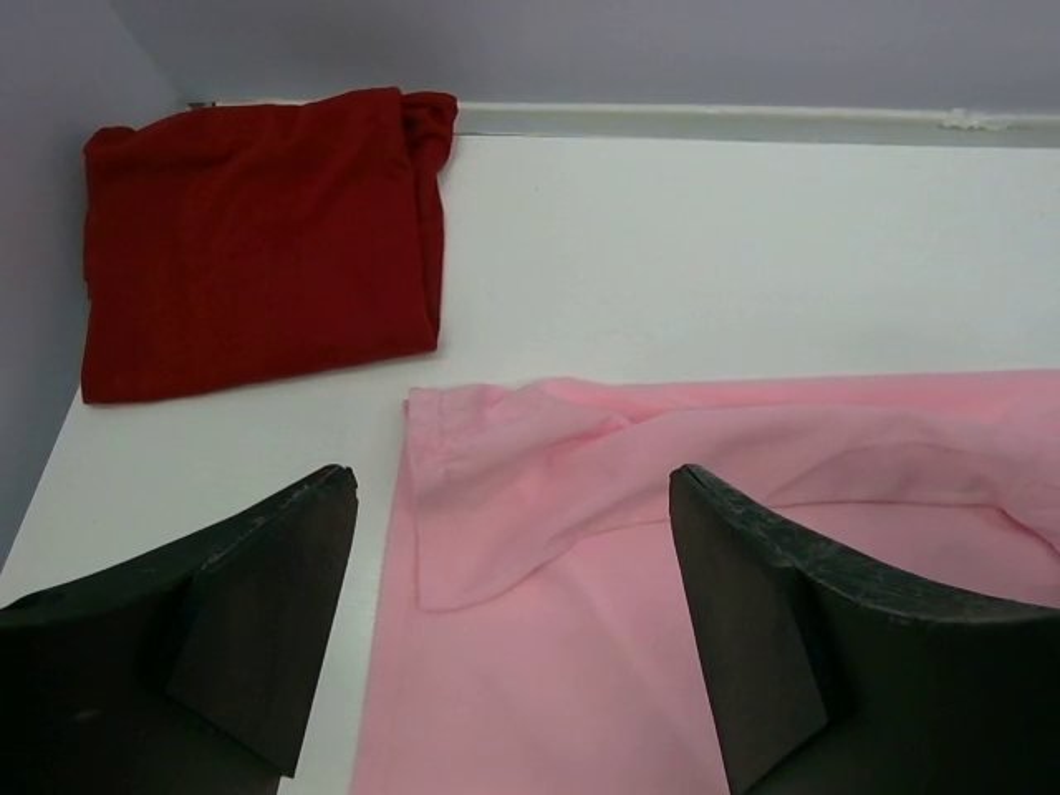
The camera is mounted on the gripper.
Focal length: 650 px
The true width of the cloth seen at (262, 239) is 0.25 metres.
Along the camera's viewing axis, the cloth seen at (262, 239) is 0.44 metres out.
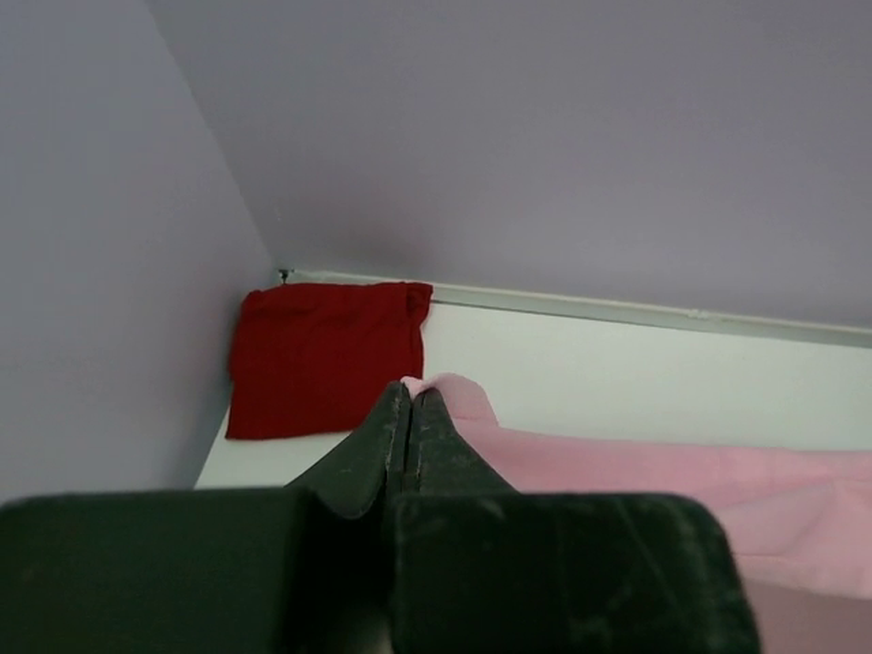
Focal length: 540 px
Along the camera's viewing axis, the cloth seen at (304, 337) is 0.70 metres out.
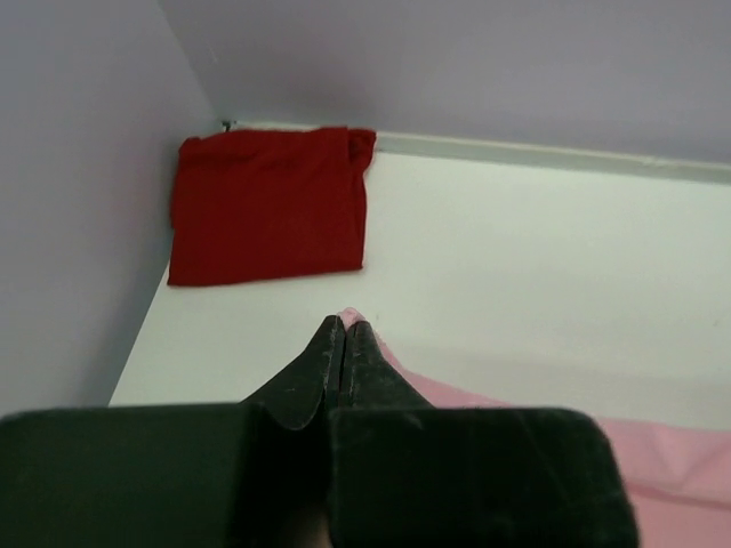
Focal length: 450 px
Along the camera's viewing axis, the cloth seen at (267, 206) is 0.56 metres out.
